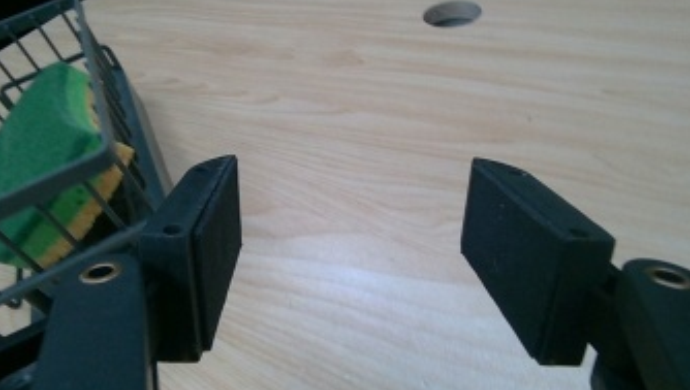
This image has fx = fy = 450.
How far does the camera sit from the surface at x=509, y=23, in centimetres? About 37.2 cm.
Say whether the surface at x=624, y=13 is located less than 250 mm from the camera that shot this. no
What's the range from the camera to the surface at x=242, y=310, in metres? Estimated at 0.231 m.
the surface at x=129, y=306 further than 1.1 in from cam yes
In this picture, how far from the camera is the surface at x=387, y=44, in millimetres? It's 384 mm away.
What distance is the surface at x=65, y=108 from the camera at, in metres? 0.213 m or so.
